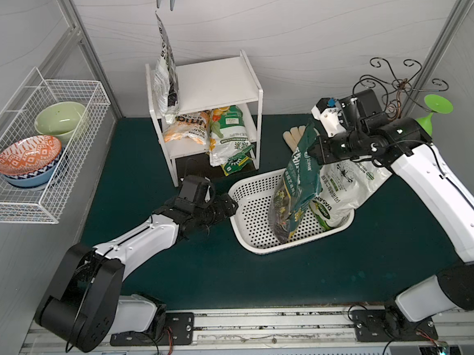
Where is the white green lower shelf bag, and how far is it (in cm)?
(229, 137), 88.9 cm
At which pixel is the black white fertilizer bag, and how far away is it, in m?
(166, 94), 0.688 m
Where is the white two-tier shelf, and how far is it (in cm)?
(219, 83), 88.8 cm
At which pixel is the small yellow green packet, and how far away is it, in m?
(232, 166), 1.025 m
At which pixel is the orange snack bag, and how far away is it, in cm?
(196, 127), 86.1 cm
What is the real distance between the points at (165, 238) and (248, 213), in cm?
40.5
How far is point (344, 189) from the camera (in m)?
0.84
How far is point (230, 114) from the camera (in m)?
0.92
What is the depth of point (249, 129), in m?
0.95
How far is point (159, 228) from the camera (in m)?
0.59
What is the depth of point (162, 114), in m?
0.74
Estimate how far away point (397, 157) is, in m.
0.50
